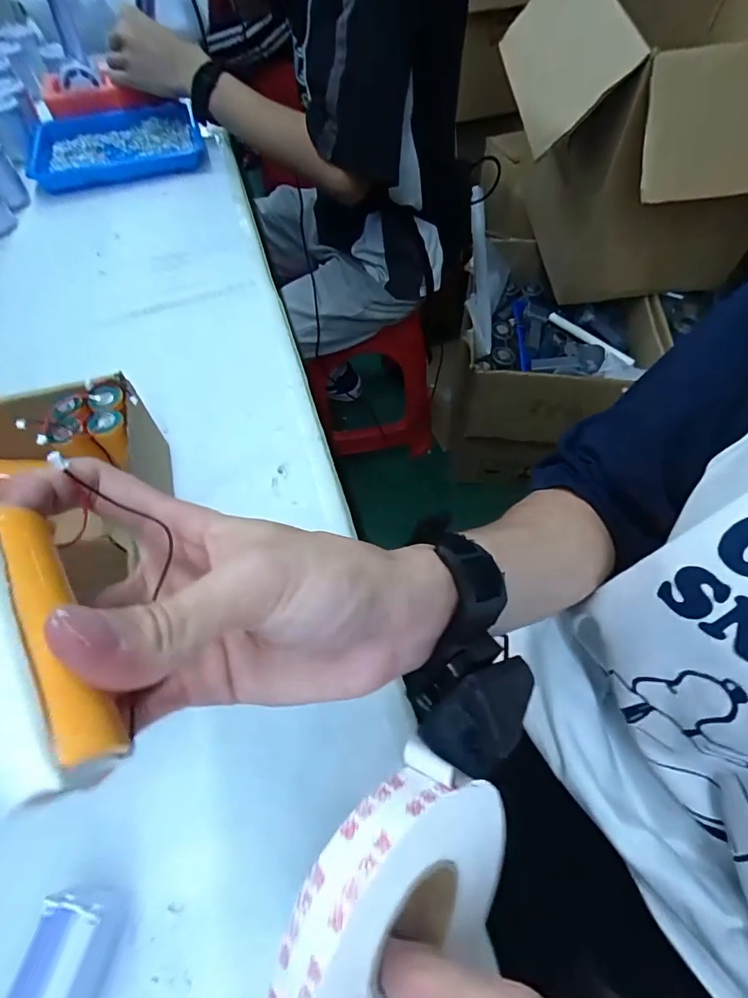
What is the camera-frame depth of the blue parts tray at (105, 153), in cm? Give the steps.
Edges: (26, 165), (203, 138)
Physical size across the view ≈ 23.8 cm
Size in the image = √((203 − 26)² + (165 − 138)²) = 179 px
Focal length ≈ 450 px
Distance = focal length × physical size ÷ size in the image = 450 × 23.8 ÷ 179 = 59.8 cm
